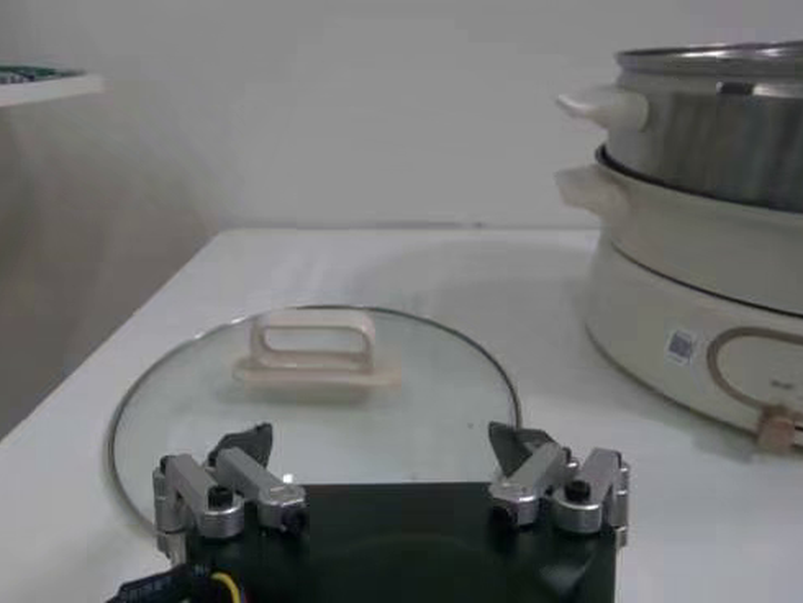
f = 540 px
How long is the handle near (608, 105) from one end to the other? No need to be exact.

5 cm

Depth to the handle near (608, 105), please. No need to be exact.

35 cm

